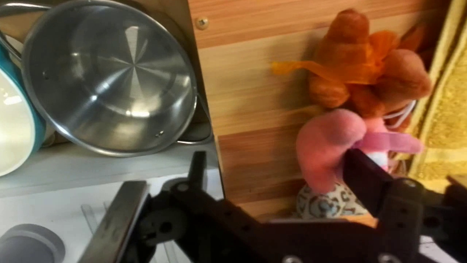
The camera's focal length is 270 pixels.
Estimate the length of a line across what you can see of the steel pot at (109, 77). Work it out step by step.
Real size: about 13.0 cm
Edge pixels: (24, 81), (194, 74)
Apparent size = sqrt((194 - 24)^2 + (81 - 74)^2) = 170 px
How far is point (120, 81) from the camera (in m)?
0.234
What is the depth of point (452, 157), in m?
0.159
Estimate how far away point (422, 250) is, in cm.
19.6
